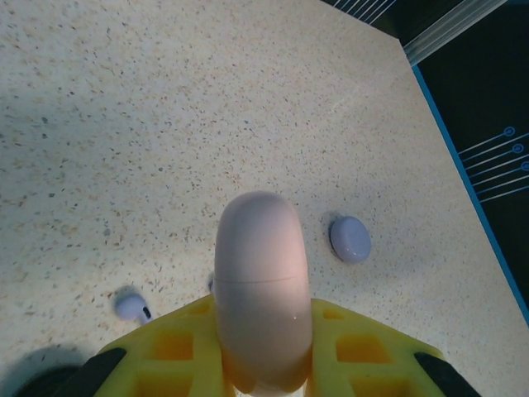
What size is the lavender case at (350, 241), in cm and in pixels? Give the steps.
True span ≈ 4.7 cm
Opposite edges: (350, 216), (350, 262)
Apparent span = 262 - 216 = 46 px
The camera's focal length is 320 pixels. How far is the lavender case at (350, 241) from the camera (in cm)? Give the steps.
Depth = focal length × true span / apparent span = 320 × 4.7 / 46 = 32.7 cm
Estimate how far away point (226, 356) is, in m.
0.064
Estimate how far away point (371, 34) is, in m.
0.613
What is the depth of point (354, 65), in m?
0.516
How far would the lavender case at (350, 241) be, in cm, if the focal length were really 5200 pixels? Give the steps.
Depth = focal length × true span / apparent span = 5200 × 4.7 / 46 = 531.3 cm
